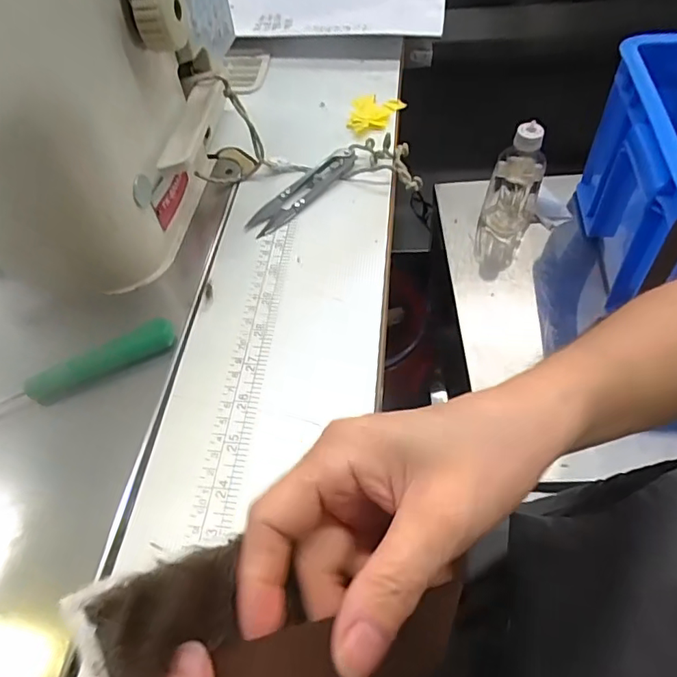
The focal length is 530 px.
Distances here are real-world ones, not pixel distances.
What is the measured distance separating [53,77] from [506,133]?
140.4 centimetres

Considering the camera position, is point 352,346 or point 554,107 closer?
point 352,346

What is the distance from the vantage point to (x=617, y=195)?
2.096ft

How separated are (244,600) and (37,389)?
20.5cm

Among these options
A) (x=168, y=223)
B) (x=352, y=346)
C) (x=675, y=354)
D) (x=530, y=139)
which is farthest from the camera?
(x=530, y=139)

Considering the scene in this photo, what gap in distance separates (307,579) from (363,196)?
0.946ft

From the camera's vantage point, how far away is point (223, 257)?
1.208ft

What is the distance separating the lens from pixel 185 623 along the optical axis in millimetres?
151

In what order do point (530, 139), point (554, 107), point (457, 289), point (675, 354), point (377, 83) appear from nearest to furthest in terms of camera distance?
point (675, 354)
point (377, 83)
point (530, 139)
point (457, 289)
point (554, 107)

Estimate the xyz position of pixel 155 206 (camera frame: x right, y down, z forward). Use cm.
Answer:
(-12.2, -8.8, 35.0)

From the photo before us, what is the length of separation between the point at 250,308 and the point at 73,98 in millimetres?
150

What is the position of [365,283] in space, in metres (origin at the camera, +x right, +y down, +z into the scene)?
(0.018, -0.037, 0.356)

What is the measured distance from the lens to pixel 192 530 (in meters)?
0.260

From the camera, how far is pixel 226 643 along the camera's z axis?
157mm

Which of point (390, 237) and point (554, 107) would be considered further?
point (554, 107)

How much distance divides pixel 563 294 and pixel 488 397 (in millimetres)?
511

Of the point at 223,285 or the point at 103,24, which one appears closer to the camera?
the point at 103,24

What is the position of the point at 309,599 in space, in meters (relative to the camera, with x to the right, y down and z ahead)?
(-0.010, 0.090, 0.181)

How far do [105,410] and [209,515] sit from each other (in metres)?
0.097

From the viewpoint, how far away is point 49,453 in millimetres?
294

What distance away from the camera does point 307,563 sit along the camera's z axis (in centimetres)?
18.6

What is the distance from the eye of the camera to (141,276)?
35.2 centimetres

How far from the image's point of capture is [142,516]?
0.264 metres
